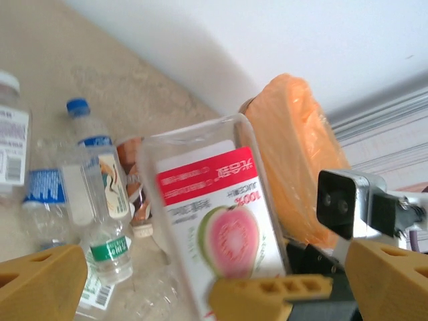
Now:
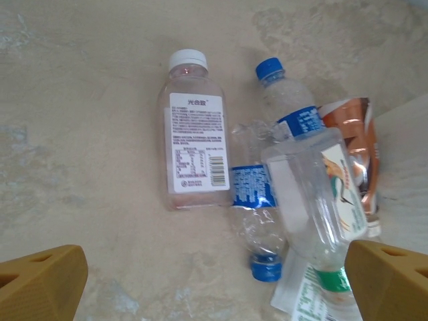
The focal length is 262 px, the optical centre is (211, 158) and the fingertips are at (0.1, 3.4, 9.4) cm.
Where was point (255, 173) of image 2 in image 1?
[50, 176]
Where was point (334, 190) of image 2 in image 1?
[105, 182]
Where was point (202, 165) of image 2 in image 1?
out of view
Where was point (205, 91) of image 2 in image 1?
[13, 106]
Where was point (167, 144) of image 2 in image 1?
out of view
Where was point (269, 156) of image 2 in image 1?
[62, 160]
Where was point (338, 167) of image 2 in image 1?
[109, 168]
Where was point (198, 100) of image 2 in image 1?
[4, 111]
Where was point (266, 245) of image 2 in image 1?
[55, 238]
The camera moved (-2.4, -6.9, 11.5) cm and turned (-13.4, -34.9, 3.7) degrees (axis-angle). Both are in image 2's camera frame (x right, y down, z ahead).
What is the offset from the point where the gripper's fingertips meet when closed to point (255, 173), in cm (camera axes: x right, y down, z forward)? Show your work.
Same point in image 1: (50, 176)
Lens distortion: small
Without the rotation = (50, 176) rotated by (13.4, 34.9, -3.7) degrees = (226, 118)
Shift in y = 118 − 173 = -55 px
Pixels from centre = 118 − 158 = -40 px
Depth = (focal length × move down − pixels from centre × move ahead) ÷ shift = (262 × (-6.9) − (-40) × 11.5) ÷ (-55) = (-1807.8 − (-460)) ÷ (-55) = -1347.8 ÷ (-55) = 24.5 cm
Right of the camera = (x − centre x) × depth ÷ focal length = (255 − 211) × 24.5 ÷ 262 = 4.1 cm
Down from the camera = (y − centre y) × depth ÷ focal length = (173 − 158) × 24.5 ÷ 262 = 1.4 cm
Offset = (right, down, depth) − fingertips = (4.1, 1.4, 24.5) − (0.1, 3.4, 9.4) = (4.0, -2.0, 15.1) cm
Is that point where the fingertips would close? no
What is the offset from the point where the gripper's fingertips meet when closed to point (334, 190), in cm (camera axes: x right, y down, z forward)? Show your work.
Same point in image 1: (105, 182)
Lens distortion: small
Without the rotation = (105, 182) rotated by (13.4, 34.9, -3.7) degrees = (271, 120)
Shift in y = 120 − 190 = -70 px
Pixels from centre = 120 − 158 = -38 px
Depth = (focal length × move down − pixels from centre × move ahead) ÷ shift = (262 × (-6.9) − (-38) × 11.5) ÷ (-70) = (-1807.8 − (-437)) ÷ (-70) = -1370.8 ÷ (-70) = 19.6 cm
Right of the camera = (x − centre x) × depth ÷ focal length = (334 − 211) × 19.6 ÷ 262 = 9.2 cm
Down from the camera = (y − centre y) × depth ÷ focal length = (190 − 158) × 19.6 ÷ 262 = 2.4 cm
Offset = (right, down, depth) − fingertips = (9.2, 2.4, 19.6) − (0.1, 3.4, 9.4) = (9.1, -1.0, 10.2) cm
Is that point where the fingertips would close? no
